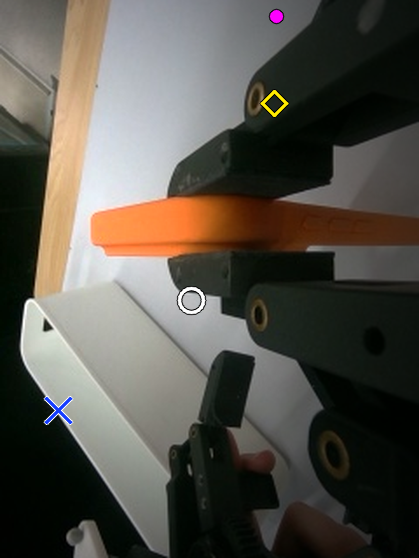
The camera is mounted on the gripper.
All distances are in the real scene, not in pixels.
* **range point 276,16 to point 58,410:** 39.1 cm.
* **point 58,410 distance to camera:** 38.8 cm.
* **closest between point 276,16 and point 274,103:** Point 274,103.
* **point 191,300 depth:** 35.7 cm.
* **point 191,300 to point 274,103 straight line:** 29.7 cm.
